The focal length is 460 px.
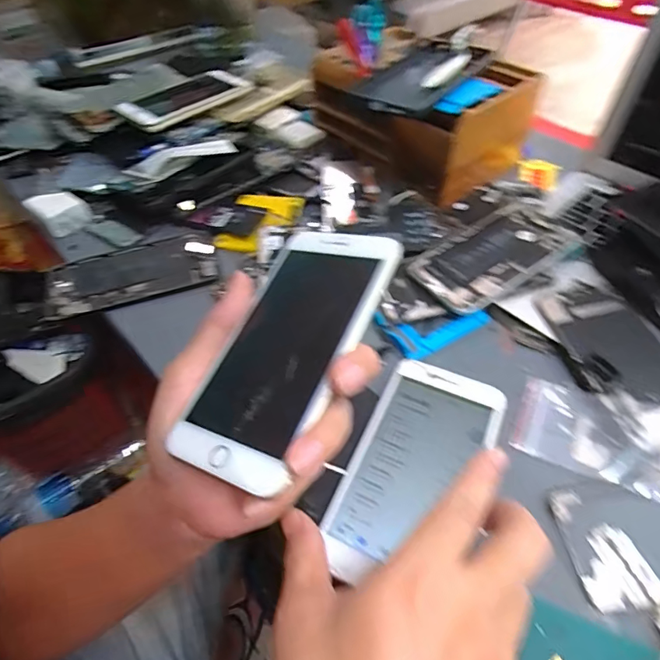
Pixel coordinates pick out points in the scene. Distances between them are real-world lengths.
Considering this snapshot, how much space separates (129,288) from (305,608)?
0.320 metres

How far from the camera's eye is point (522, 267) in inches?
15.72

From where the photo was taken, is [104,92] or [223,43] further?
[223,43]

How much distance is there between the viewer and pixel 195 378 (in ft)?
0.828

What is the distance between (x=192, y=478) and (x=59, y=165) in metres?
0.472

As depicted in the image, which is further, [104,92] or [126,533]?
[104,92]

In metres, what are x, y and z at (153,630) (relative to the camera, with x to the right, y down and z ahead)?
(-0.175, 0.297, 0.455)

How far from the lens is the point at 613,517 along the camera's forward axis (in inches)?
11.11

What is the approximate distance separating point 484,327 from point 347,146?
26.5cm

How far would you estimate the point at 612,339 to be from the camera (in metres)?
0.352

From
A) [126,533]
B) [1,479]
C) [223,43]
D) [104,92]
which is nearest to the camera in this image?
[126,533]

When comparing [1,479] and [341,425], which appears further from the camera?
[1,479]

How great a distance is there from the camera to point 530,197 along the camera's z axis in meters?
0.472

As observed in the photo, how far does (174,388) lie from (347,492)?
4.71 inches

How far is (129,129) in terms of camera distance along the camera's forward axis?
54.0 centimetres

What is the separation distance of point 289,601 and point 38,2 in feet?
3.912

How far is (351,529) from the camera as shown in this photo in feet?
0.865

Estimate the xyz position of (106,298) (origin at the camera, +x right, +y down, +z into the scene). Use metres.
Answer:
(-0.200, -0.028, 0.412)

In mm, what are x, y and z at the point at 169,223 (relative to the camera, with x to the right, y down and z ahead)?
(-167, -111, 480)

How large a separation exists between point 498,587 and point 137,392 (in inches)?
34.50

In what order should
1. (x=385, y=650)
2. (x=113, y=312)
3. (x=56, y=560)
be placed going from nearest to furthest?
(x=385, y=650)
(x=56, y=560)
(x=113, y=312)

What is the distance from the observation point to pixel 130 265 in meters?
0.441

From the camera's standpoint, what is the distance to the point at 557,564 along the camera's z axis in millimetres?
267
